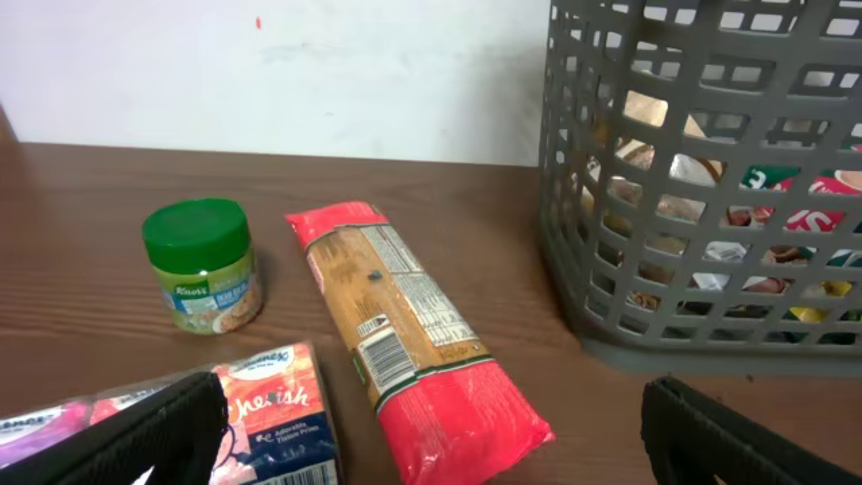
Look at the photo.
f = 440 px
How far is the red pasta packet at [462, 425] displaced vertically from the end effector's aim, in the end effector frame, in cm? 12.2 down
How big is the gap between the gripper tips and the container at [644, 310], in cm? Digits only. 22.6
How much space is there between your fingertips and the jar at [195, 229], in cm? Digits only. 25.5
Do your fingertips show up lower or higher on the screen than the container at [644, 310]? lower
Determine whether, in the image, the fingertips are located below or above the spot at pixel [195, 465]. above
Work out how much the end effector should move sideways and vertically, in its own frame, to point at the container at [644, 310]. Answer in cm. 13.4 right / 8.8 down
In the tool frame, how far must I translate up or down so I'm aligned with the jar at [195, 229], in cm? 4.7 down
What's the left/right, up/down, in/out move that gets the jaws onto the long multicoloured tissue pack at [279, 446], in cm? 7.1 left / 10.1 down / 6.8 forward
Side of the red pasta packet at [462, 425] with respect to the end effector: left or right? right
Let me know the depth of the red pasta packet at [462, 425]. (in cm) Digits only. 23.9
